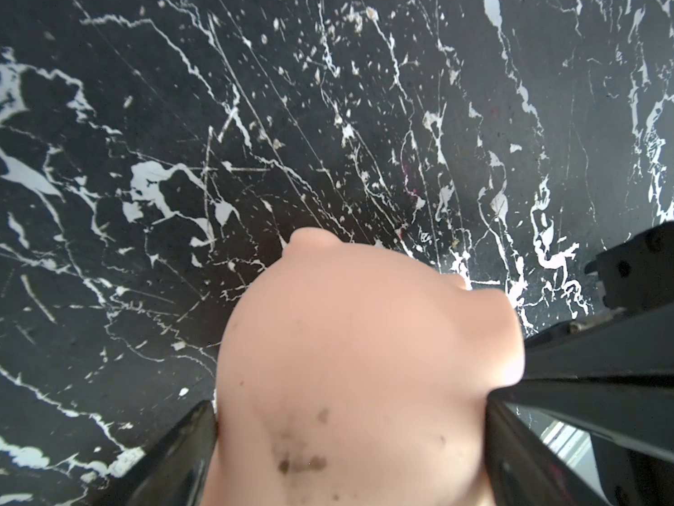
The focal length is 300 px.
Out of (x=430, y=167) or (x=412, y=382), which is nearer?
(x=412, y=382)

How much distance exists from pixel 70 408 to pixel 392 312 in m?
0.15

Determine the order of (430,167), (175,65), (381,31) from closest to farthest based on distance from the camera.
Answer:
(175,65)
(381,31)
(430,167)

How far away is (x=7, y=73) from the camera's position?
100 mm

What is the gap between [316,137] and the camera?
14.1cm

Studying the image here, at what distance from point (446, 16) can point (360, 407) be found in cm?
17.0

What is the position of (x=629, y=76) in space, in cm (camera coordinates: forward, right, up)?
(20.9, 21.4, 12.1)

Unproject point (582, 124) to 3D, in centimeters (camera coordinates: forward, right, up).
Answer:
(20.5, 17.4, 8.5)

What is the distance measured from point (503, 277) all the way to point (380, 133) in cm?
14.2

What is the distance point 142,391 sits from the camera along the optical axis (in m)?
0.15

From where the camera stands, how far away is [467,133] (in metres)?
0.17

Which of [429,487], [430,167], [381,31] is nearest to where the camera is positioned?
[429,487]

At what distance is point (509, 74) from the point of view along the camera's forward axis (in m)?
0.17

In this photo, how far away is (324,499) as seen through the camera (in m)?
0.08

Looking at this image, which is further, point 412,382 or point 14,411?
point 14,411

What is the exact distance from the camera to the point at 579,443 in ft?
1.13

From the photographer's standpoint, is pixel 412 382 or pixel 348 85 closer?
pixel 412 382

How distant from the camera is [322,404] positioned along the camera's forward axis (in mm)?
83

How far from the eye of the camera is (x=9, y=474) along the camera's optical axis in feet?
0.45

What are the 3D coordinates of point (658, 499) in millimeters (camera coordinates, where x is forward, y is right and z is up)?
(112, 123, -88)

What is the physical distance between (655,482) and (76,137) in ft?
0.81

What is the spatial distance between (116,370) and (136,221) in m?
0.06

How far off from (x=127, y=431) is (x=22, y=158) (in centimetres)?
11.6
